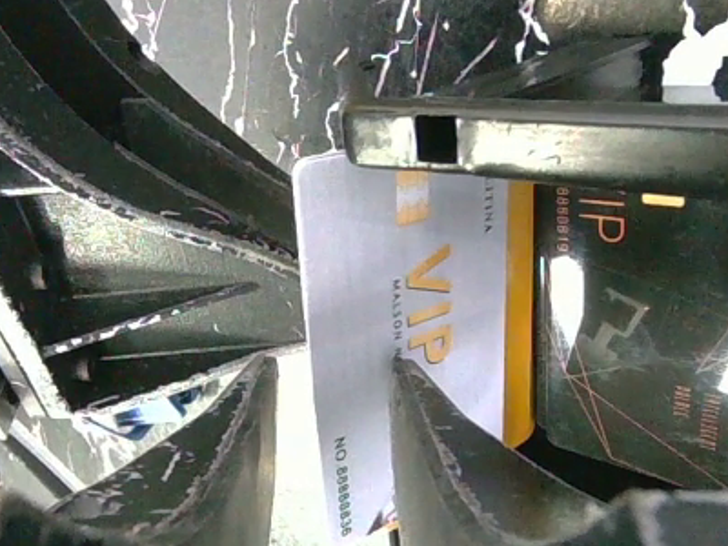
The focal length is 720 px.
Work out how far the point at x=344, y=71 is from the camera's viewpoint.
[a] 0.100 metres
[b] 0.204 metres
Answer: b
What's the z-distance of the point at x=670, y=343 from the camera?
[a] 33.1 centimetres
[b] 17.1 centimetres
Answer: b
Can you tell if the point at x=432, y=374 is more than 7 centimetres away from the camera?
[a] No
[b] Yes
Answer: b
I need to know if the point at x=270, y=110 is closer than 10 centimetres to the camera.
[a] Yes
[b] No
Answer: b
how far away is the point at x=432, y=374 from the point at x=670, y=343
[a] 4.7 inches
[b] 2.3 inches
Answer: b
